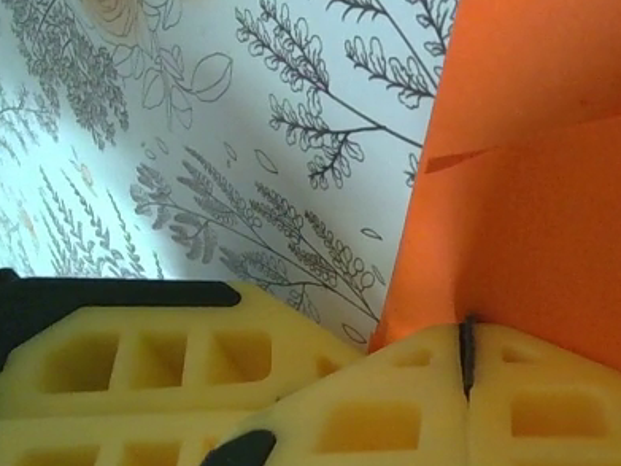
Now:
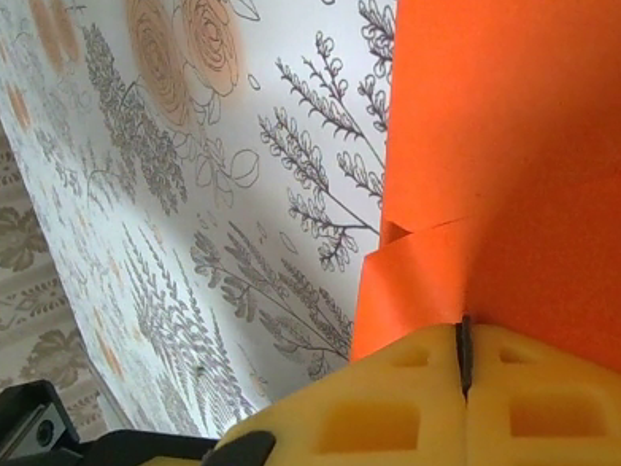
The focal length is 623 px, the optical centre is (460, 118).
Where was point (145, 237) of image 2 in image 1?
[69, 181]
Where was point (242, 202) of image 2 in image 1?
[204, 121]
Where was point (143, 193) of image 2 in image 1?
[69, 127]
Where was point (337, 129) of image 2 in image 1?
[348, 9]
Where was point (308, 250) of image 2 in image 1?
[294, 167]
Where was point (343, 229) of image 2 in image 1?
[346, 135]
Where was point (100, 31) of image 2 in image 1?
out of view
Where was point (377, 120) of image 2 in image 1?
out of view
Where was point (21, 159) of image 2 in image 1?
out of view
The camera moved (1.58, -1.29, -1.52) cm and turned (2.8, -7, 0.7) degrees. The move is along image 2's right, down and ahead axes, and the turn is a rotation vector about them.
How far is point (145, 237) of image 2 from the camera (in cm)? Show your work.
Match in image 1: (69, 181)
Lens distortion: small
Without the rotation = (69, 181) rotated by (-2.8, 7, -0.7) degrees = (167, 211)
Disparity in y = 211 − 237 = -26 px
Pixels from centre = 211 − 118 = 93 px
Depth = (focal length × move down − pixels from centre × move ahead) ÷ disparity = (623 × (-1.29) − 93 × (-1.52)) ÷ (-26) = (-803.67 − (-141.36)) ÷ (-26) = -662.31 ÷ (-26) = 25.5 cm
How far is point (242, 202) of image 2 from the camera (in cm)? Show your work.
Match in image 1: (204, 121)
Lens distortion: small
Without the rotation = (204, 121) rotated by (-2.8, 7, -0.7) degrees = (289, 153)
Disparity in y = 153 − 202 = -49 px
Pixels from centre = 153 − 118 = 35 px
Depth = (focal length × move down − pixels from centre × move ahead) ÷ disparity = (623 × (-1.29) − 35 × (-1.52)) ÷ (-49) = (-803.67 − (-53.2)) ÷ (-49) = -750.47 ÷ (-49) = 15.3 cm
